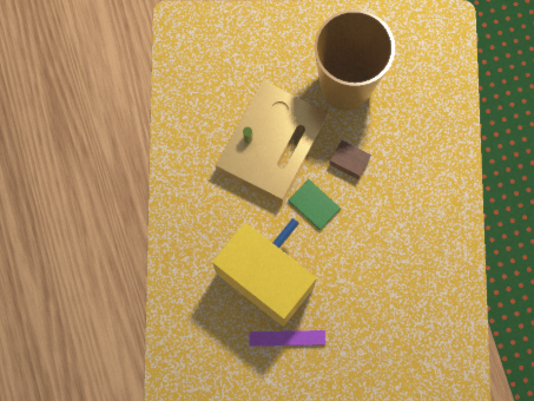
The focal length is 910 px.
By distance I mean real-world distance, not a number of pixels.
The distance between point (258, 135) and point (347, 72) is 13.5 cm.
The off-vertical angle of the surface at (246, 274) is 90°.
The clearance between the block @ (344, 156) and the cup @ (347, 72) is 4.0 cm.
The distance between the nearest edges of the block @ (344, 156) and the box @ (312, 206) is 3.0 cm.
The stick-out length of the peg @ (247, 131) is 2.4 cm.
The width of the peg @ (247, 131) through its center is 1.1 cm.
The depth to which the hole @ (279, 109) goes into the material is 0.3 cm.
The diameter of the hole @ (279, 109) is 2.0 cm.
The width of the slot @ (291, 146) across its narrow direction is 1.1 cm.
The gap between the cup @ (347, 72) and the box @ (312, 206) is 9.2 cm.
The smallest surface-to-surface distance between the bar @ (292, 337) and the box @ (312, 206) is 11.6 cm.
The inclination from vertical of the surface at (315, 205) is 90°.
